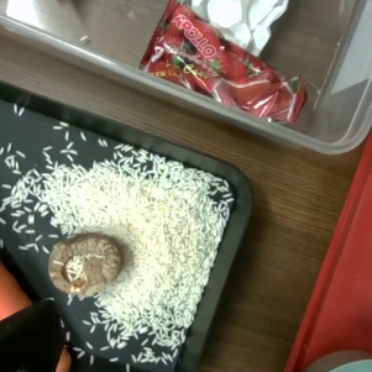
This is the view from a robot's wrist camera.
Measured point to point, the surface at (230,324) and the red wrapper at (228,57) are 190 mm apart.
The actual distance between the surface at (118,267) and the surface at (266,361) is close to 130 mm.
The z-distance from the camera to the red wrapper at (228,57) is 263 mm.
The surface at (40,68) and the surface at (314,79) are 199 mm apart.
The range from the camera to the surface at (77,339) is 297 mm.
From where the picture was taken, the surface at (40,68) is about 304 mm away.
